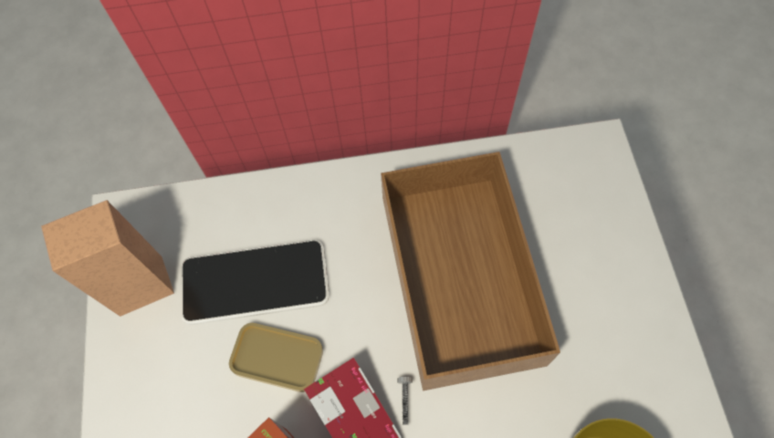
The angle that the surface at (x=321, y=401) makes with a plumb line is 66 deg.
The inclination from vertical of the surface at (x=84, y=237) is 90 deg.
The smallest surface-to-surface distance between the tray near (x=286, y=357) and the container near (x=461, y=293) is 3 inches.
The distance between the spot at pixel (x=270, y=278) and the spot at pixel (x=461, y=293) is 8 inches.
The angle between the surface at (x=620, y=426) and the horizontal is 85 deg.
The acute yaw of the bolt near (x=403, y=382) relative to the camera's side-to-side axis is 90 deg.
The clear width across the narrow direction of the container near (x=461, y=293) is 5 inches.
